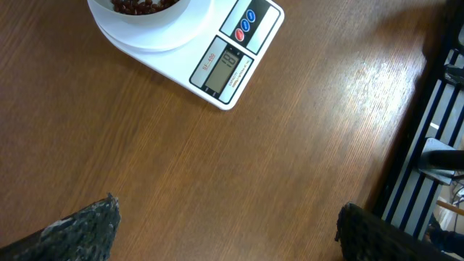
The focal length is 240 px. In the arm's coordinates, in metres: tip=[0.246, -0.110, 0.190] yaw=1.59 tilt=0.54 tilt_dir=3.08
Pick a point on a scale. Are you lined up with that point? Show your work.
Scale: pixel (205, 49)
Spot straight below the gripper: (223, 171)
Gap right in the image ≈ -0.024 m
Gap up in the image ≈ 0.146 m
Image right, in the arm's axes = (cos(yaw), sin(yaw)) = (cos(1.59), sin(1.59)) = (-0.019, 1.000)
Image up, in the arm's axes = (-sin(yaw), cos(yaw)) = (-1.000, -0.019)
Move = gap right × image right + gap up × image up = -0.024 × (-0.019, 1.000) + 0.146 × (-1.000, -0.019) = (-0.146, -0.027) m
Goal = tip + move = (0.246, -0.110) + (-0.146, -0.027) = (0.100, -0.137) m
Length of the move = √((-0.146)² + (-0.027)²) = 0.148 m
Lined up (within 0.02 m)? 0.148 ≥ 0.02, so no
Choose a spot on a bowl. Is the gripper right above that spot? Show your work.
Bowl: pixel (162, 18)
Spot straight below the gripper: (223, 171)
Gap right in the image ≈ -0.065 m
Gap up in the image ≈ 0.157 m
Image right, in the arm's axes = (cos(yaw), sin(yaw)) = (cos(1.59), sin(1.59)) = (-0.019, 1.000)
Image up, in the arm's axes = (-sin(yaw), cos(yaw)) = (-1.000, -0.019)
Move = gap right × image right + gap up × image up = -0.065 × (-0.019, 1.000) + 0.157 × (-1.000, -0.019) = (-0.156, -0.068) m
Goal = tip + move = (0.246, -0.110) + (-0.156, -0.068) = (0.090, -0.178) m
Length of the move = √((-0.156)² + (-0.068)²) = 0.170 m
Lined up (within 0.02 m)? 0.170 ≥ 0.02, so no
